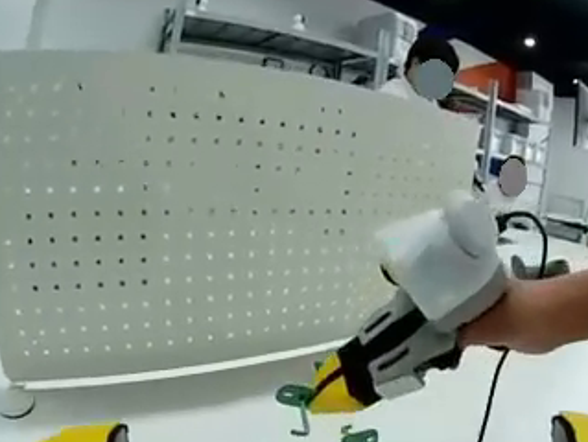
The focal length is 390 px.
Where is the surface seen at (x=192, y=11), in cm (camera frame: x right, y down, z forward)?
(-62.0, -122.6, 200.6)

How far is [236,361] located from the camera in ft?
1.60

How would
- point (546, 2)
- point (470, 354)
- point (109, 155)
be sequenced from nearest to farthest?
point (109, 155)
point (470, 354)
point (546, 2)

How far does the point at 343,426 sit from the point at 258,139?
1.094 ft

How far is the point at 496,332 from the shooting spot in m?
0.23

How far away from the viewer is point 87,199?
363mm

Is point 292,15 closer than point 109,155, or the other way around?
point 109,155

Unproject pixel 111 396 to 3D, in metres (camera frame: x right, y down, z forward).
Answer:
(-0.216, 0.197, 0.382)

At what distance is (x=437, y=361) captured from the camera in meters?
0.24

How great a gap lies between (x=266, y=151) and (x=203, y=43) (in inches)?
99.98

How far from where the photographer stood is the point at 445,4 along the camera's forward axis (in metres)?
3.49

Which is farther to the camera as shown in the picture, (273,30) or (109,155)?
(273,30)

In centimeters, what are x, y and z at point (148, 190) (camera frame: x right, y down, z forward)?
(-15.5, -3.3, 39.3)

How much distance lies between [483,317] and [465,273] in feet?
0.15

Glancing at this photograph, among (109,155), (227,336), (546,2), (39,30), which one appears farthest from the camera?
(546,2)

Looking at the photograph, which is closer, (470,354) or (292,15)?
(470,354)

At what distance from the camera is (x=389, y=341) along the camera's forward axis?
280mm

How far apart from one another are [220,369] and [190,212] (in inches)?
8.10

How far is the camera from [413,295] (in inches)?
9.23

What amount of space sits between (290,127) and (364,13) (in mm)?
3415

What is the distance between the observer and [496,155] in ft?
12.12

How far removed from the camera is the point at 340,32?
10.419ft

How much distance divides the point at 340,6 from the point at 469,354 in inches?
132.52
